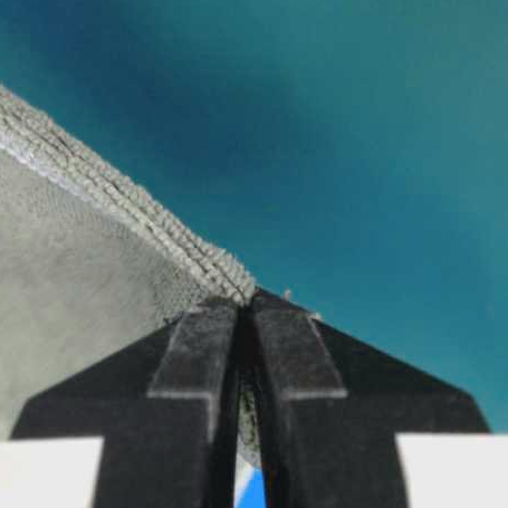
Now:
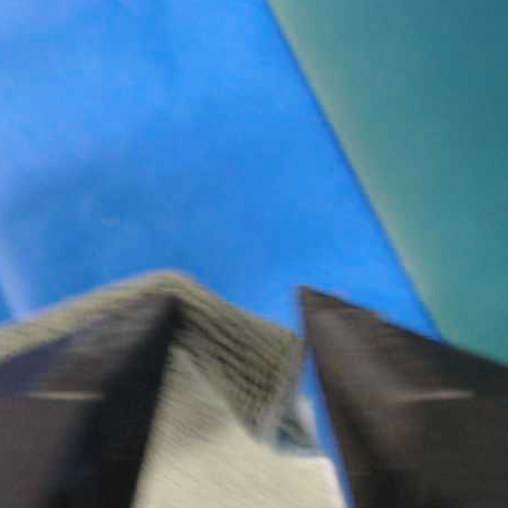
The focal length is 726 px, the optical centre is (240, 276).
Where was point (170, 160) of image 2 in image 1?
out of view
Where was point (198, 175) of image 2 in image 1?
out of view
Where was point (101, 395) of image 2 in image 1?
on the gripper
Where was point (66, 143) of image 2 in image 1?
out of view
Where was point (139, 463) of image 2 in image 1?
on the gripper
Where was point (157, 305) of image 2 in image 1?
on the gripper
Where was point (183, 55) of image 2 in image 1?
out of view
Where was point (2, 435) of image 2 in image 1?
on the gripper
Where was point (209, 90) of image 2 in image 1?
out of view
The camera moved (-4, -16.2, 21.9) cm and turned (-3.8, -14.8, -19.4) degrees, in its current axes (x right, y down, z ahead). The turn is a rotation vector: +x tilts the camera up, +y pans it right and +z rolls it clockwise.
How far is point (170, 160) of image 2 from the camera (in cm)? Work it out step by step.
In image 1: out of view, so can't triangulate
Depth by eye ≈ 32.2 cm
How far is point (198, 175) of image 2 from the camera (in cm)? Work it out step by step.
In image 1: out of view, so can't triangulate
Depth by eye ≈ 32.2 cm
